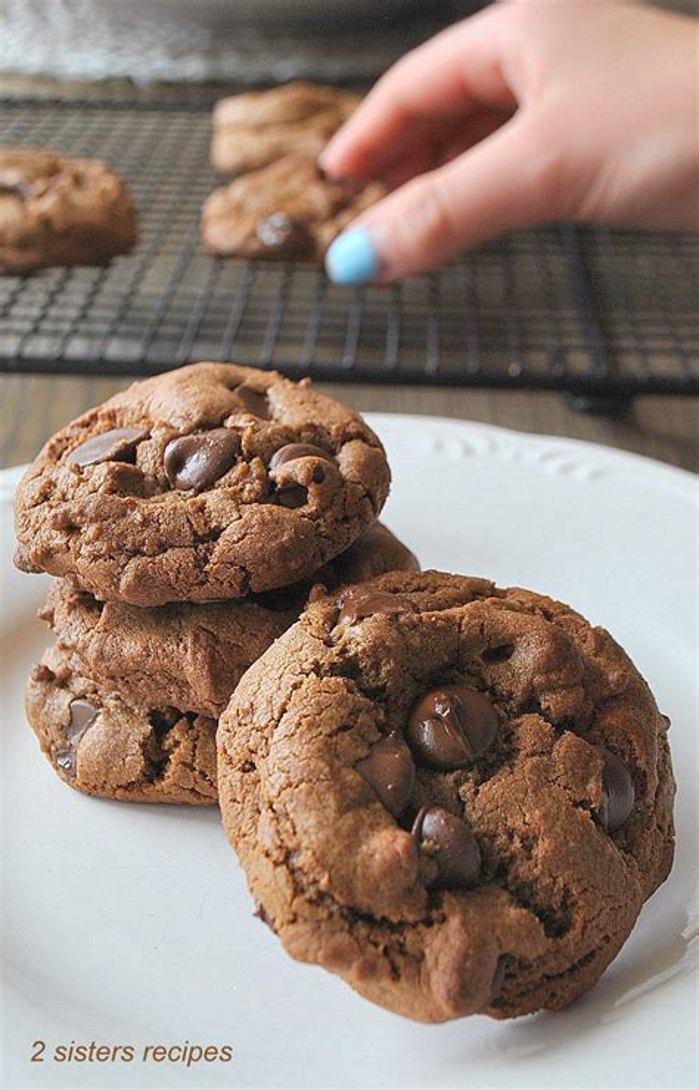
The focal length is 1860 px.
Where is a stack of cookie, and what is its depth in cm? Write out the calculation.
Position in the image: (188, 564)
Edges: (64, 779), (291, 384)
Apparent size = √((291 − 64)² + (779 − 384)²) = 456 px
Real size ≈ 7.6 cm
Distance = focal length × real size / apparent size = 1860 × 7.6 / 456 = 31.0 cm
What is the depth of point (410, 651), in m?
0.288
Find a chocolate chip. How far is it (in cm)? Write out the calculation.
Position in the image: (451, 727)
Edges: (413, 751), (490, 702)
Apparent size = √((490 − 413)² + (751 − 702)²) = 91 px
Real size ≈ 1.4 cm
Distance = focal length × real size / apparent size = 1860 × 1.4 / 91 = 28.6 cm
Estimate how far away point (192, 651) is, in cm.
30.7
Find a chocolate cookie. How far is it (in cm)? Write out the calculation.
Position in the image: (449, 794)
Edges: (258, 661), (630, 922)
Apparent size = √((630 − 258)² + (922 − 661)²) = 454 px
Real size ≈ 6.7 cm
Distance = focal length × real size / apparent size = 1860 × 6.7 / 454 = 27.4 cm
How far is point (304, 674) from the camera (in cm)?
28.3
